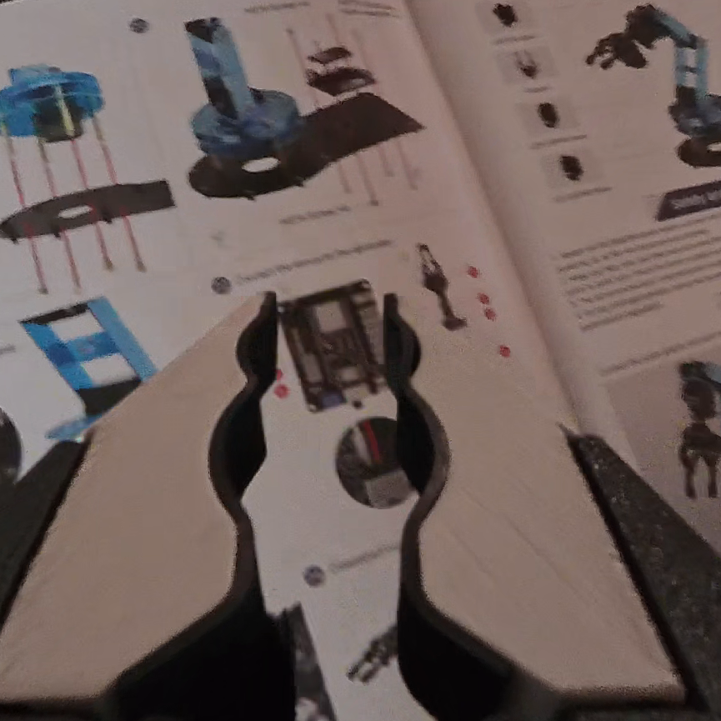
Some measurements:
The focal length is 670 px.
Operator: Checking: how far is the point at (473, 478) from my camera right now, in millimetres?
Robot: 88 millimetres, roughly.
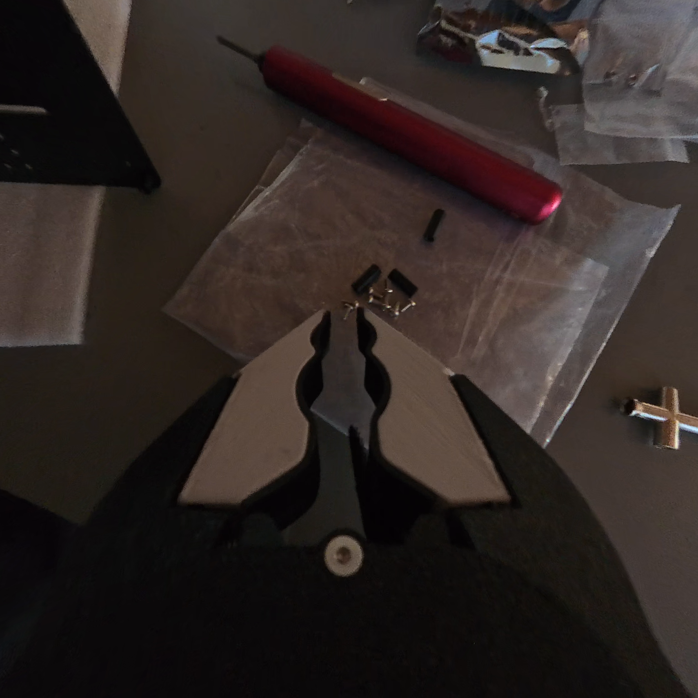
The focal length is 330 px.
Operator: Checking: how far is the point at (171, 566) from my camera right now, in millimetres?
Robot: 54 millimetres, roughly.
